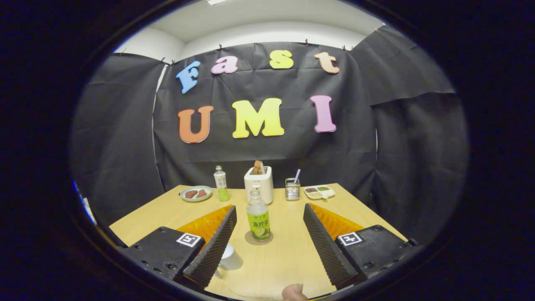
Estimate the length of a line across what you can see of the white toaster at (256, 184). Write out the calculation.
Real span ≈ 12.4 cm
Opposite edges: (244, 185), (272, 183)
Apparent span = √((272 - 244)² + (185 - 183)²) = 28 px
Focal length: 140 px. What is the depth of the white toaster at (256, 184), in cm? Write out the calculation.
Depth = focal length × real span / apparent span = 140 × 12.4 / 28 = 62.0 cm
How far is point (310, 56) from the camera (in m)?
0.757
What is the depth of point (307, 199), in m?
0.606
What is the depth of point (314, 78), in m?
0.779
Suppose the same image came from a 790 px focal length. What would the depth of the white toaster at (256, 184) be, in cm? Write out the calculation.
Depth = focal length × real span / apparent span = 790 × 12.4 / 28 = 349.9 cm
